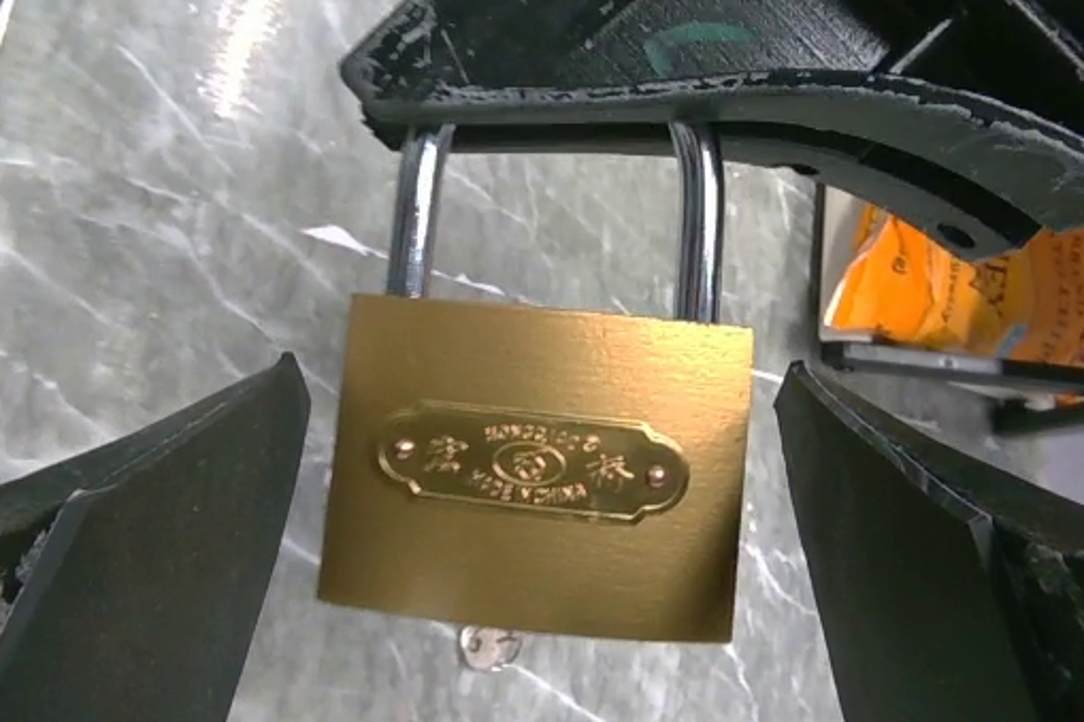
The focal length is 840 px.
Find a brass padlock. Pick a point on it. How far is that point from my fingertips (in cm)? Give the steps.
Where the fingertips would meet: pixel (537, 391), depth ≈ 14.9 cm
Brass padlock: pixel (539, 463), depth ≈ 13.0 cm
Ahead = object depth − fingertip depth = 13.0 − 14.9 = -1.9 cm
Right of the fingertips ≈ 0.1 cm
Down from the fingertips ≈ 0.9 cm
Total distance = √(ahead² + right² + down²) = √((-1.9)² + 0.1² + 0.9²) = 2.1 cm
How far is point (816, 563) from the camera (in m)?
0.126
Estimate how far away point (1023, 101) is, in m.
0.126
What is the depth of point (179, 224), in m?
0.274
